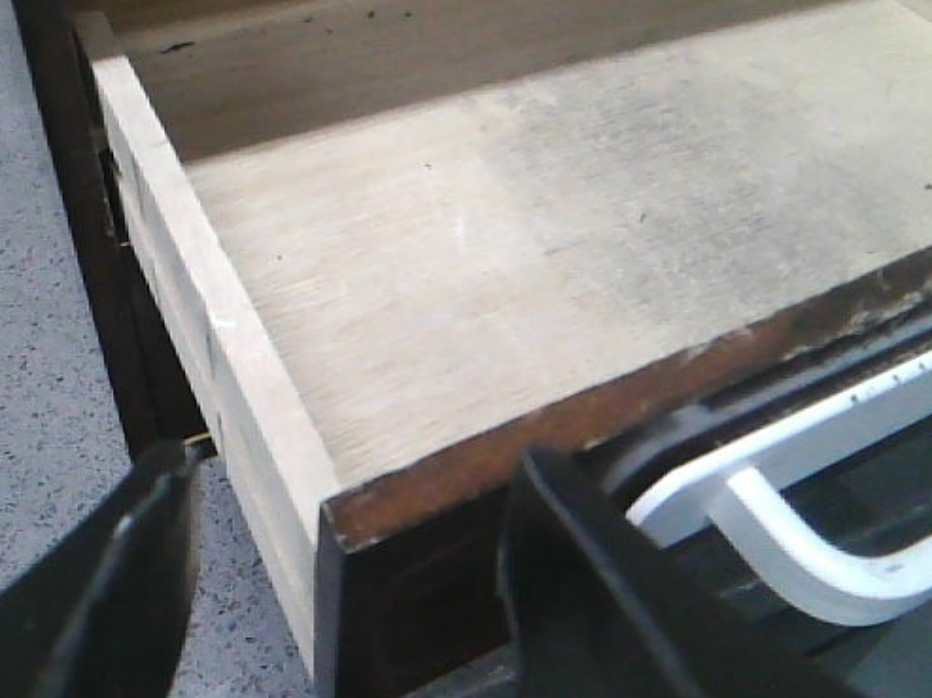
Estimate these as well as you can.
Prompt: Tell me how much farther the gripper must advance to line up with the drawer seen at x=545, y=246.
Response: 17.0 cm or so.

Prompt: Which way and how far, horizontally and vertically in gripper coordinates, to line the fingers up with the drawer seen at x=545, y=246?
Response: It's 6.1 cm right and 2.9 cm down.

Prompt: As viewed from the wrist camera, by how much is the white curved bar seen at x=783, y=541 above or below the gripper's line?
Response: Move 2.0 cm down.

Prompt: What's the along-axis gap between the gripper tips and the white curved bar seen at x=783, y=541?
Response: 1.9 cm more.

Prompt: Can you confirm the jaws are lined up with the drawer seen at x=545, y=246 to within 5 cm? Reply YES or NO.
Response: NO

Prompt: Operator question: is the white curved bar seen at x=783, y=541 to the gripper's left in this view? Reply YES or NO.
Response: NO

